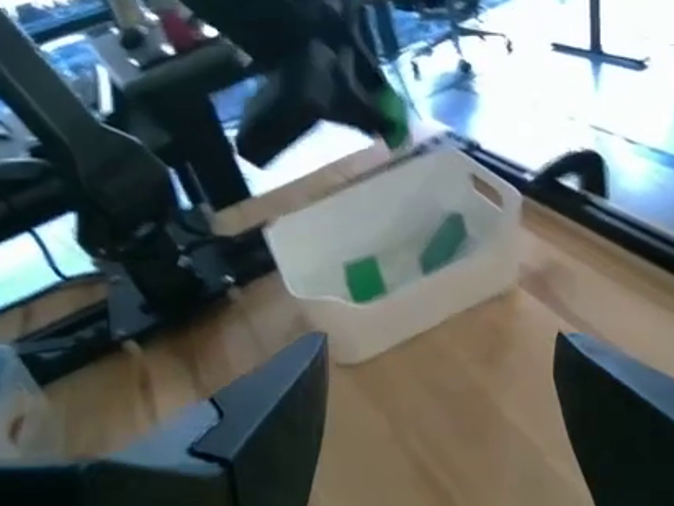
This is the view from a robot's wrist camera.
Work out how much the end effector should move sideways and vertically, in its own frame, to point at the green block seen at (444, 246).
3.0 centimeters to the right, 10.5 centimeters down
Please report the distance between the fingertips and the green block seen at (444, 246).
38.6 centimeters
